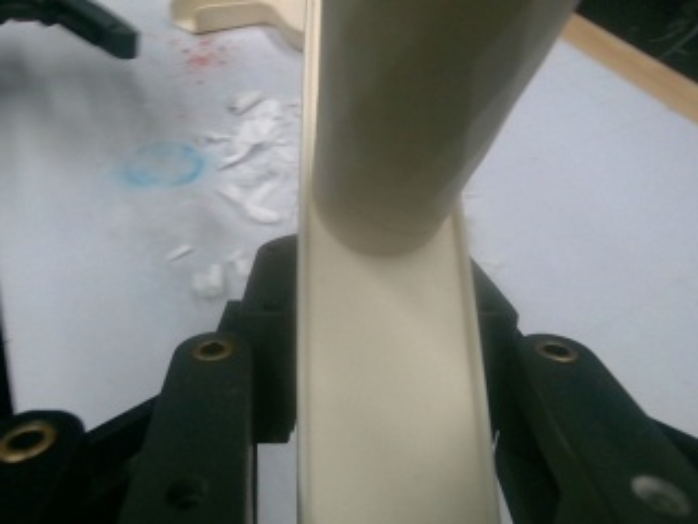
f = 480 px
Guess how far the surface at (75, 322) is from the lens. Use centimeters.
22.7 cm

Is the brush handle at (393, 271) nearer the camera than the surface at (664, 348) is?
yes

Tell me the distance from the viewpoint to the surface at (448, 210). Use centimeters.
8.7 cm

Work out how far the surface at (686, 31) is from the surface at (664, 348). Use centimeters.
181.3 cm

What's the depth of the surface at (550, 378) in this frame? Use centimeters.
6.8 cm

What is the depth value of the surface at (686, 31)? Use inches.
62.9 in

